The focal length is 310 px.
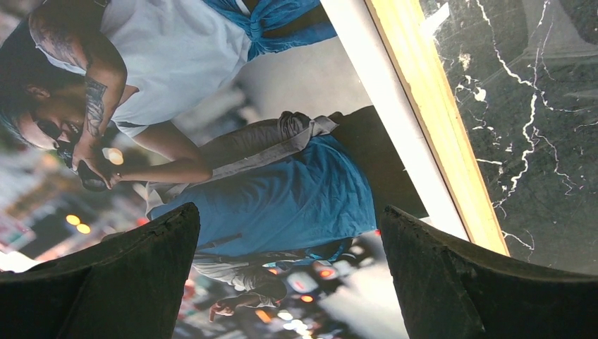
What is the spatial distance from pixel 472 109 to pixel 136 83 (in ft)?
0.58

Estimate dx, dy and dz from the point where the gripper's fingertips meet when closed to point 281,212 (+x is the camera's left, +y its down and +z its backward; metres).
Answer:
(0.006, 0.008, -0.049)

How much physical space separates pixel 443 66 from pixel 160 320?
0.17 meters

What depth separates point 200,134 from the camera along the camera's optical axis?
6.60 inches

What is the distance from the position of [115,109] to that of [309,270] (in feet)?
0.54

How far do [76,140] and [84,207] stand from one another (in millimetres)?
50

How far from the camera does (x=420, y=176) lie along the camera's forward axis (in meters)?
0.18

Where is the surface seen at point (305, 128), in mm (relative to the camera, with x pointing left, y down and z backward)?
(-7, -24, -166)

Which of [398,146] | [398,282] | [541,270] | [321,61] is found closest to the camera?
[541,270]

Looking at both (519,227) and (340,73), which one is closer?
(340,73)

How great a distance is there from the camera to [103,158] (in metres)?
0.17

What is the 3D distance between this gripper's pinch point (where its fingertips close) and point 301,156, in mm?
38

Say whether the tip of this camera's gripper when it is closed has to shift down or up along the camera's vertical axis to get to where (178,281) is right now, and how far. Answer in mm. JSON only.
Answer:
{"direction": "down", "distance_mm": 26}

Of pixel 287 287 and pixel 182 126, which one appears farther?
pixel 287 287

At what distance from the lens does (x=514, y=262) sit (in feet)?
0.26

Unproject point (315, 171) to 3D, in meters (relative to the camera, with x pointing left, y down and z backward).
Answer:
(-0.013, -0.001, -0.181)

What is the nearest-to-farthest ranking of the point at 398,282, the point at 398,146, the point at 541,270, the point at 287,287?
1. the point at 541,270
2. the point at 398,282
3. the point at 398,146
4. the point at 287,287

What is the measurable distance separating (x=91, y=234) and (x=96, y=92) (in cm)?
10.6

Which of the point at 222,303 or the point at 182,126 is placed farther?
the point at 222,303

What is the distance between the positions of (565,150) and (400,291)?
143 mm

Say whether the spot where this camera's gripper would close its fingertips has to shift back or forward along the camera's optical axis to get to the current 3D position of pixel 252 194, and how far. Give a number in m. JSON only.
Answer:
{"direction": "forward", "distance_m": 0.041}

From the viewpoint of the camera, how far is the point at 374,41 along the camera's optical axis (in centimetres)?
14.2

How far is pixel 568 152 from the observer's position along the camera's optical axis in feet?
0.58

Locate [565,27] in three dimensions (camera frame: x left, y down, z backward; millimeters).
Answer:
(-127, -68, -141)

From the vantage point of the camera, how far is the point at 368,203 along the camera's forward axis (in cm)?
19.4

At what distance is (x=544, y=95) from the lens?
6.25 inches

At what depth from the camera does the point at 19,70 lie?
0.15 meters
